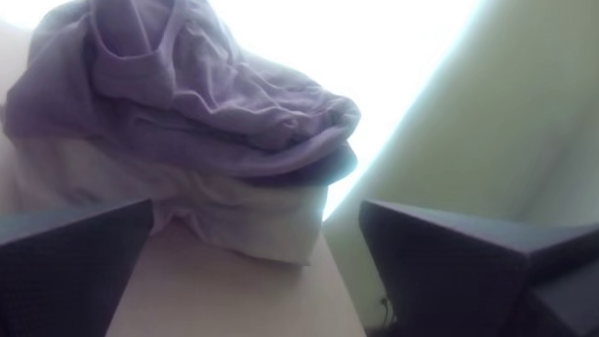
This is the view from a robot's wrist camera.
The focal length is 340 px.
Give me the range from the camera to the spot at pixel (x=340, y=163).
32.0 centimeters
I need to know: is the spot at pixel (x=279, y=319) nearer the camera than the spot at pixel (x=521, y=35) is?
Yes
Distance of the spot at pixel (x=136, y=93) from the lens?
19.9 centimeters
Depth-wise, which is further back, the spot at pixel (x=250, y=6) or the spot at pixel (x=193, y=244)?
The spot at pixel (x=250, y=6)
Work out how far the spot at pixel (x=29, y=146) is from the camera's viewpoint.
17.3 centimeters
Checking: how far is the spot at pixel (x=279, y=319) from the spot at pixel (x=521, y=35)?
101.4 centimeters
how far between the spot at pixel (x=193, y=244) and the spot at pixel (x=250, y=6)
51.2 centimeters
